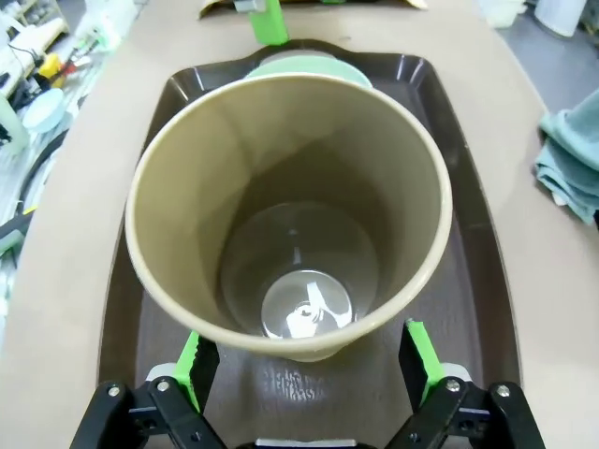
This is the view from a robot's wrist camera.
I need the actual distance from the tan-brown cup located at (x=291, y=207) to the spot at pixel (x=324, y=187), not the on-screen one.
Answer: 0.7 inches
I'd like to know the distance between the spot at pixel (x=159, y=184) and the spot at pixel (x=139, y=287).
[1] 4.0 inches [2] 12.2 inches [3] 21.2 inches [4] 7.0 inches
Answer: [4]
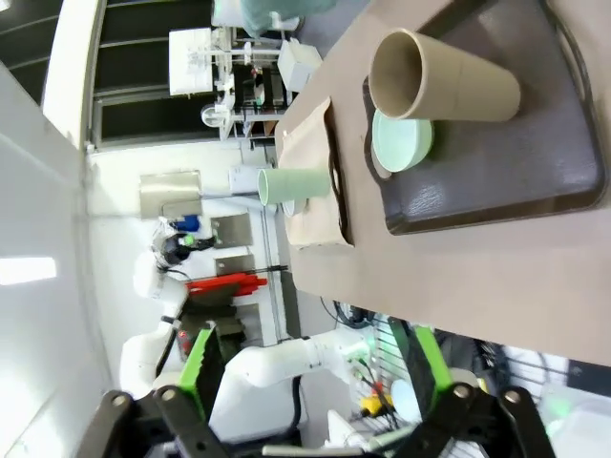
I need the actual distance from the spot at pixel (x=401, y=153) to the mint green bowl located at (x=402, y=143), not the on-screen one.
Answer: 0.6 inches
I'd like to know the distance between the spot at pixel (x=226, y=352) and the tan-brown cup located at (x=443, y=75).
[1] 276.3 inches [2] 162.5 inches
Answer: [2]
